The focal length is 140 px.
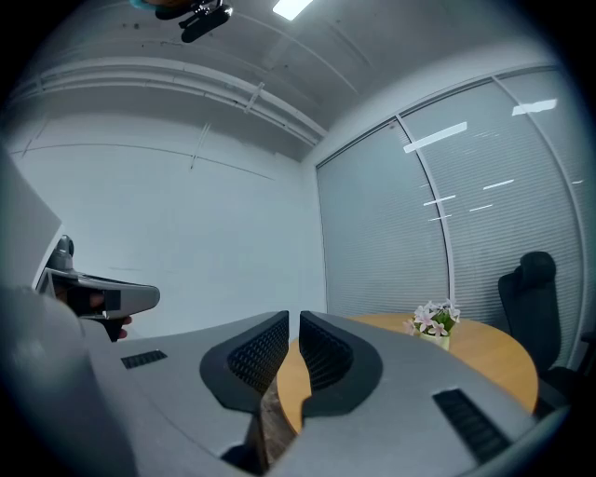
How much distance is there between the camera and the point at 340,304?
121.6 cm

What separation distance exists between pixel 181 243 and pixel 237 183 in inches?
28.23

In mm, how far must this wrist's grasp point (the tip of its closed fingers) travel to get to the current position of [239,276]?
1133

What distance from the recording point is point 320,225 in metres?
1.47

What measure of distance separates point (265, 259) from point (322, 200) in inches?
34.16

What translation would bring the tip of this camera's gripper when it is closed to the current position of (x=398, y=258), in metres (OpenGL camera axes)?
(0.736, -0.089, -0.790)

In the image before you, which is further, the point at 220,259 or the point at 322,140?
the point at 322,140

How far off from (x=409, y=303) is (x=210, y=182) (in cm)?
183.2

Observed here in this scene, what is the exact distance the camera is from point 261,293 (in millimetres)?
1185

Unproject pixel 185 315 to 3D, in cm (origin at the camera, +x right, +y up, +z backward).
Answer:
(-82.0, -55.7, -78.8)

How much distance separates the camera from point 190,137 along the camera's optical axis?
3.171 ft

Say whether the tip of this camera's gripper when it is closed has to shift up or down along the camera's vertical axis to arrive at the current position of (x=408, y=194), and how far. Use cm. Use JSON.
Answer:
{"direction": "up", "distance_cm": 38.7}

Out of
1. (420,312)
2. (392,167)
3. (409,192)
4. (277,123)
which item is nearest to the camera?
(420,312)

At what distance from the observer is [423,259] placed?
0.76m

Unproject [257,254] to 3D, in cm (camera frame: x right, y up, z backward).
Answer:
(-36.6, -14.2, -123.2)

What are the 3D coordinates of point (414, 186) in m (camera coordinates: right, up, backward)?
(0.858, 0.385, -0.824)

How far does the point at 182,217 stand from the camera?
89.1 cm

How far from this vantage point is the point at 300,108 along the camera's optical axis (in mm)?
1528

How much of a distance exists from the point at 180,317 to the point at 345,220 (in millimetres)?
1584

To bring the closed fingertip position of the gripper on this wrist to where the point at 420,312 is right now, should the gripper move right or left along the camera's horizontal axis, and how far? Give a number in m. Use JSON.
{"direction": "right", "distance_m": 0.481}

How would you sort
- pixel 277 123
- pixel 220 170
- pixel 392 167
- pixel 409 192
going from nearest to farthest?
pixel 409 192 → pixel 392 167 → pixel 220 170 → pixel 277 123

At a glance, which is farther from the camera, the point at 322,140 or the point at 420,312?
the point at 322,140

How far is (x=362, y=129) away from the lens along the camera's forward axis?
3.705ft

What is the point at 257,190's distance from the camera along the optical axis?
1342 mm

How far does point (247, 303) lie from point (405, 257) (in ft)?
4.23

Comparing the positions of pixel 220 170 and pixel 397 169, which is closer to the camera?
pixel 397 169

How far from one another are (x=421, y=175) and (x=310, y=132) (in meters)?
1.33
